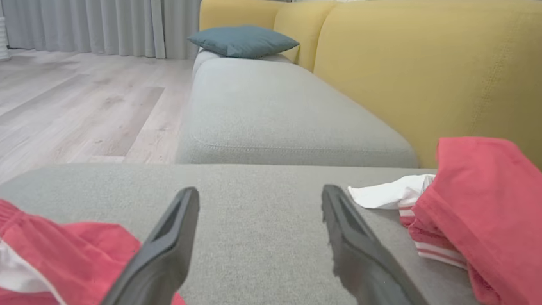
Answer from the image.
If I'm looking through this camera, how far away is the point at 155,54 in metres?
3.508
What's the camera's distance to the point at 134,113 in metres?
1.734
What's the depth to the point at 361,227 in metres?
0.085
